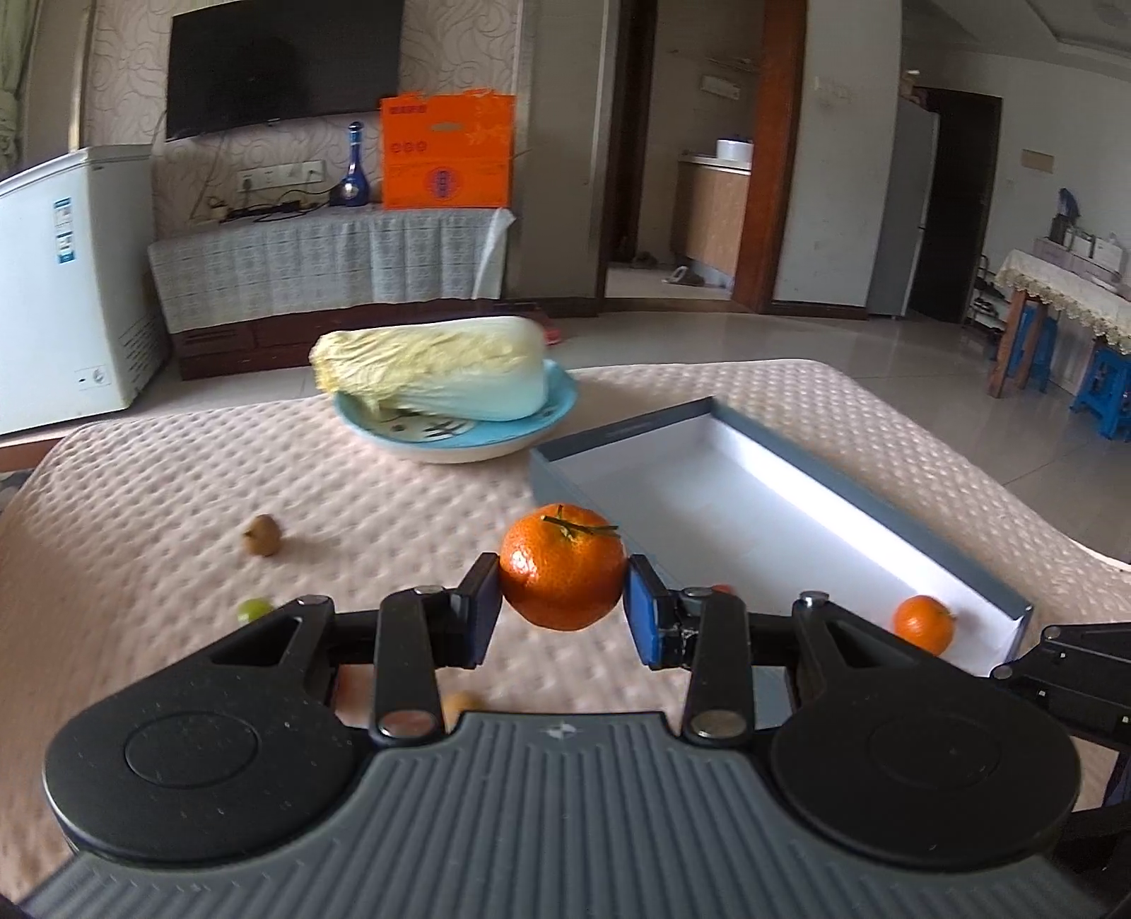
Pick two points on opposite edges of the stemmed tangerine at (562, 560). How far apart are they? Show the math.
Real size ~ 3.5 cm
Edges: (549, 628), (574, 504)
Size in pixels = sqrt((574 - 549)**2 + (628 - 504)**2) = 126 px
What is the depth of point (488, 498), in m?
0.36
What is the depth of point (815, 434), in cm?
47.3
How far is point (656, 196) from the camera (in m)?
3.29
